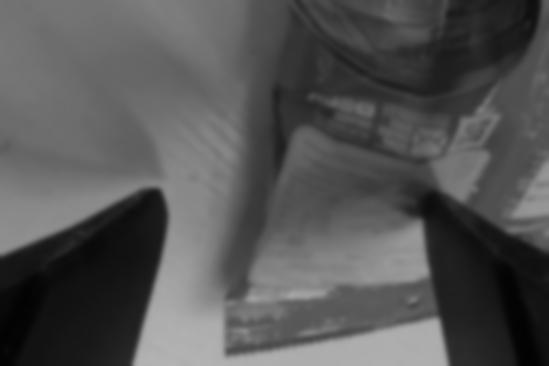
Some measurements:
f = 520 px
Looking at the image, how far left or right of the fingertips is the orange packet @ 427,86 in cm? Maybe 3.4 centimeters right.
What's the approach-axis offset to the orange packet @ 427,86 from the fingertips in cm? About 1.0 centimeters, forward only.
